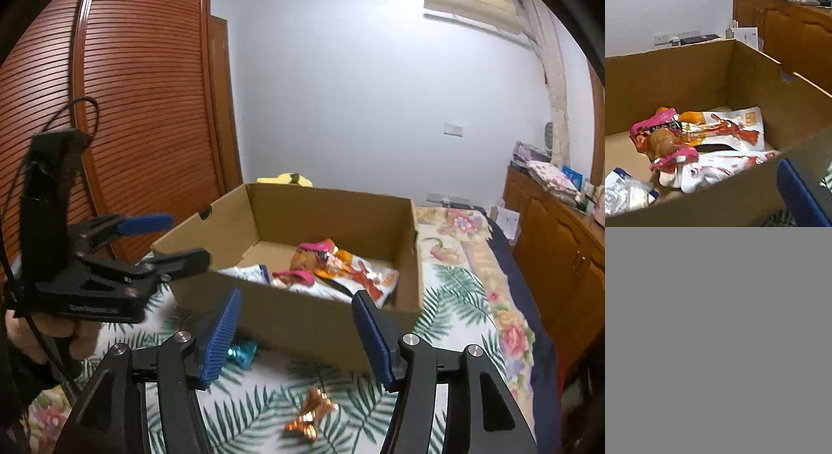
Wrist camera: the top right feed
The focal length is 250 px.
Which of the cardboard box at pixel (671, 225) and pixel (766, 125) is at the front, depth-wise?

cardboard box at pixel (671, 225)

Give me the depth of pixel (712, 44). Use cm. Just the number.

37.8

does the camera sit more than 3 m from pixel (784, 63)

no

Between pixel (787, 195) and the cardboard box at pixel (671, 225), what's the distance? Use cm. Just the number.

10.1

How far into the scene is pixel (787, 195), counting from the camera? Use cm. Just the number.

10.5

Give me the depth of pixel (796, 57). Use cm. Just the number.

171.8

